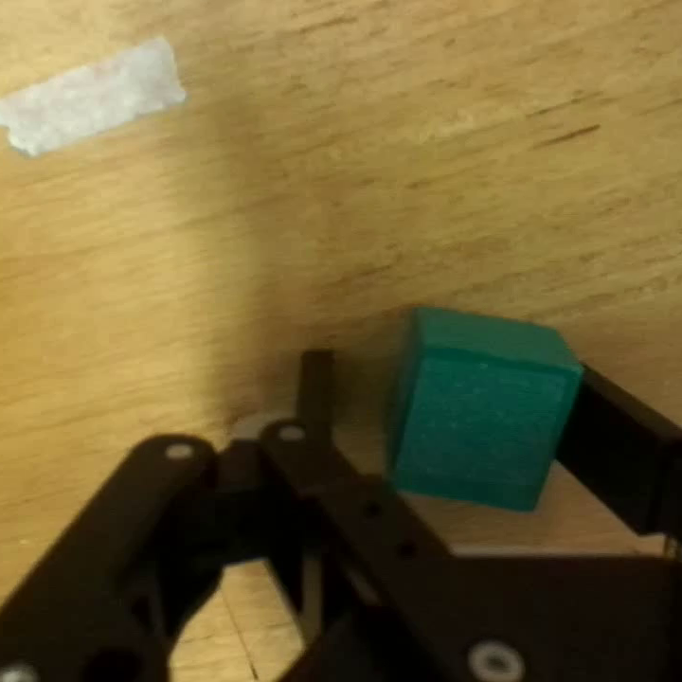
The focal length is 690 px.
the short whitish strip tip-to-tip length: 3.9 centimetres
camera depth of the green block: 13.5 centimetres
